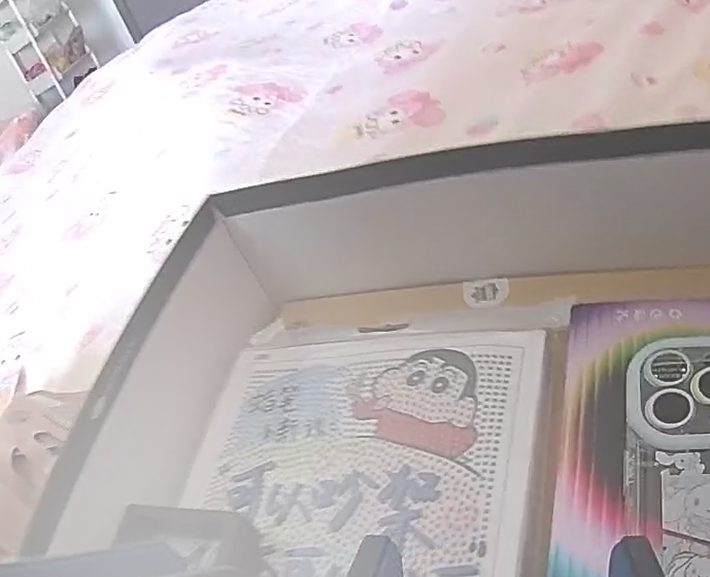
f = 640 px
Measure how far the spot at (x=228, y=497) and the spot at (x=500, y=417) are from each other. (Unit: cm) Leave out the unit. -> 13.1
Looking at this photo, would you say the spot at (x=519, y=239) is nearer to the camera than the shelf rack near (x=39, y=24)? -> Yes
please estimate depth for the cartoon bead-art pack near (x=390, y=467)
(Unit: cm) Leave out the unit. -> 25.2
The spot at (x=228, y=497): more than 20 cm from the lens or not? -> Yes
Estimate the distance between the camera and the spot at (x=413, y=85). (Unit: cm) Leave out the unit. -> 61.3
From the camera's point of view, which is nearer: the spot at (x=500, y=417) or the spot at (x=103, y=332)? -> spot at (x=500, y=417)
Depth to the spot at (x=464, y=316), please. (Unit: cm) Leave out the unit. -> 31.4
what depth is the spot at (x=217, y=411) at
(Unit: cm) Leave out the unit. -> 32.2
